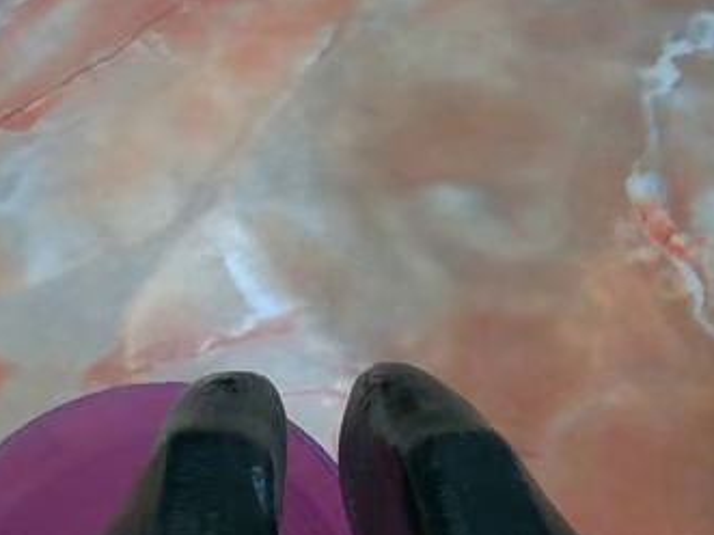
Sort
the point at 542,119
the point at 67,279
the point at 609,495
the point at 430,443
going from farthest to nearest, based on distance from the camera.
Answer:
the point at 542,119 → the point at 67,279 → the point at 609,495 → the point at 430,443

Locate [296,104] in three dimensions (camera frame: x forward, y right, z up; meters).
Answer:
(0.329, -0.023, 0.060)

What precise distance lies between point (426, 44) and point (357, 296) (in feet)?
0.422

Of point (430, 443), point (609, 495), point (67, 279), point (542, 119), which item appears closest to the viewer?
point (430, 443)

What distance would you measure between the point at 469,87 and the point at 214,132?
9.6 centimetres

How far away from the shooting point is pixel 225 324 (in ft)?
0.862

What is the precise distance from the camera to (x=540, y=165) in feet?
1.013

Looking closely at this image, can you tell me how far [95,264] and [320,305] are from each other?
0.075 metres

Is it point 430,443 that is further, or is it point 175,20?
point 175,20

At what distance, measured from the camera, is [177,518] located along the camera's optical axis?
0.216ft

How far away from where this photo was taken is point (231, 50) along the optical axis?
35.0 cm

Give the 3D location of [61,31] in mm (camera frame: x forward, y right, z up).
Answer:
(360, -125, 100)

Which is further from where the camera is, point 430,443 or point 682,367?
point 682,367

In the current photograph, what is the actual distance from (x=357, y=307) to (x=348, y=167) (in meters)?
0.061

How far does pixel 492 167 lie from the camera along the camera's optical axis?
30.8 centimetres

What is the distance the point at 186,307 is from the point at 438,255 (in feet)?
0.267

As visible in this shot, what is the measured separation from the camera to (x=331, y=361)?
0.255 meters

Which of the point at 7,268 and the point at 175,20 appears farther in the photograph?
the point at 175,20

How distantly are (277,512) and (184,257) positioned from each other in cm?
21.6

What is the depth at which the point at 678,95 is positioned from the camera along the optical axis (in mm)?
332

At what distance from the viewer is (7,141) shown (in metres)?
0.316

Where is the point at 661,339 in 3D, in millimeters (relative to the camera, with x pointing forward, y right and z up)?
(262, 86, -21)

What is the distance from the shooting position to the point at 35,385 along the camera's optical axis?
0.248m
